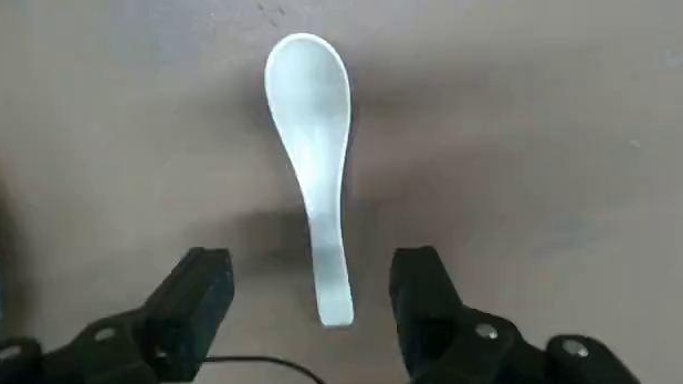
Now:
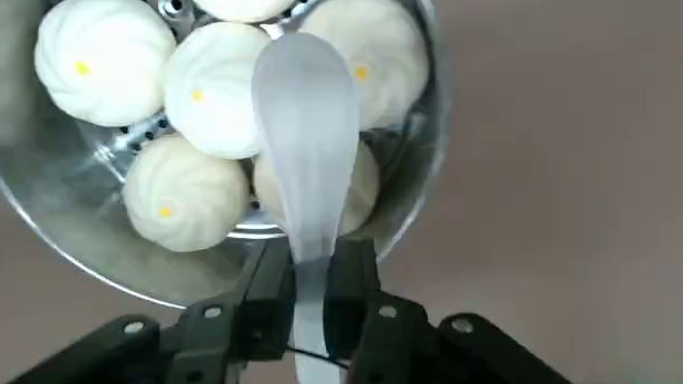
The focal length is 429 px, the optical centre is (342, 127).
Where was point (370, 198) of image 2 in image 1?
out of view
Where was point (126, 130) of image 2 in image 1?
out of view
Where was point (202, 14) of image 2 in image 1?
out of view
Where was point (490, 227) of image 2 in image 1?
out of view
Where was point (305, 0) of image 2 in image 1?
out of view
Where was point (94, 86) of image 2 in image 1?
out of view
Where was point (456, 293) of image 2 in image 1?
out of view
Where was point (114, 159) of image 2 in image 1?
out of view
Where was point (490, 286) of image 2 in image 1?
out of view
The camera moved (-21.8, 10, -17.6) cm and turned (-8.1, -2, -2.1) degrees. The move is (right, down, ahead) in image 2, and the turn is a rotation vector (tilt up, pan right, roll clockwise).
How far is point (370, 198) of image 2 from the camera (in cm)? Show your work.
Same point in image 1: out of view, so can't triangulate
Depth by eye ~ 26.1 cm
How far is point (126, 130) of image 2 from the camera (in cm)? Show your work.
Same point in image 1: out of view, so can't triangulate
Depth by eye ~ 29.3 cm
